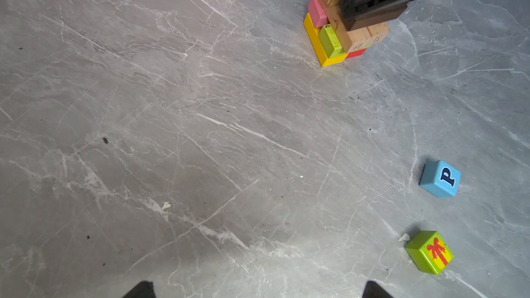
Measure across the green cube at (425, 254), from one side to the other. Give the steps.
Actual size: about 3.4 cm
Opposite edges: (415, 262), (444, 242)
Size in the image = sqrt((444 - 415)^2 + (262 - 242)^2) = 35 px
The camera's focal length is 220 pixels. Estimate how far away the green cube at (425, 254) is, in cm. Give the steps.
Depth = focal length * actual size / size in the image = 220 * 3.4 / 35 = 21.4 cm
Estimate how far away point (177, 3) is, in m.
0.251
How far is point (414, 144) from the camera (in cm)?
25.8
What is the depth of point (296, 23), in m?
0.270
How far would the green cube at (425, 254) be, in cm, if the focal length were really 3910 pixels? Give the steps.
Depth = focal length * actual size / size in the image = 3910 * 3.4 / 35 = 379.8 cm
